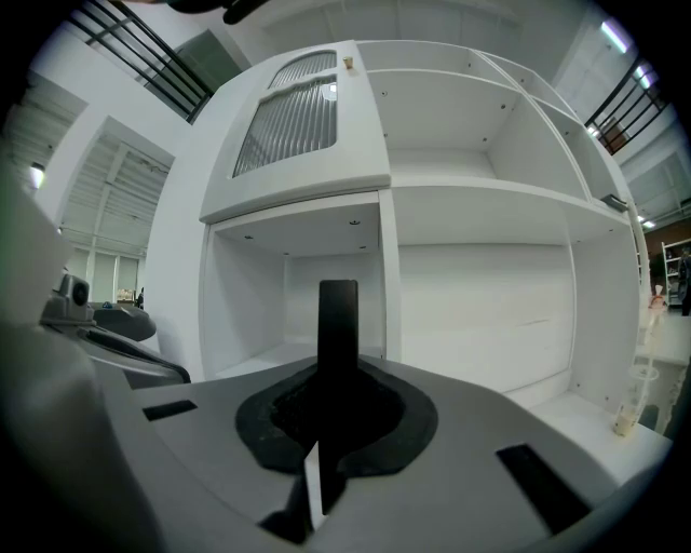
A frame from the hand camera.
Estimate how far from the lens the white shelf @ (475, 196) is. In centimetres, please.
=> Maybe 16.5 cm.
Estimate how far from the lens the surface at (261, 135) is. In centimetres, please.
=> Maybe 21.4 cm.
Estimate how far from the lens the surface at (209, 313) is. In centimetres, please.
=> Maybe 21.2 cm.
